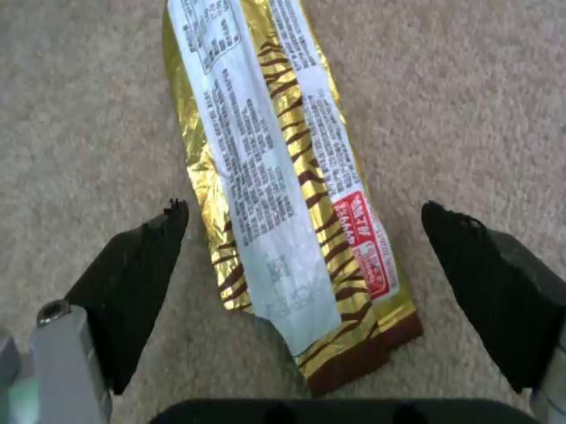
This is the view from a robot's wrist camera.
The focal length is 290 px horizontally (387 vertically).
The surface at 206,215 lies at roughly 122 millimeters from the camera.
From the lens, the gold foil wrapper at 289,194 is about 111 millimeters away.
Comparing the surface at 354,119 and the surface at 401,317, the smaller distance from the camera belongs to the surface at 401,317.
Of the surface at 298,123 and the surface at 437,156, the more distant from the viewpoint is the surface at 437,156.
The z-distance from the camera to the surface at 96,166 is 144 millimeters.
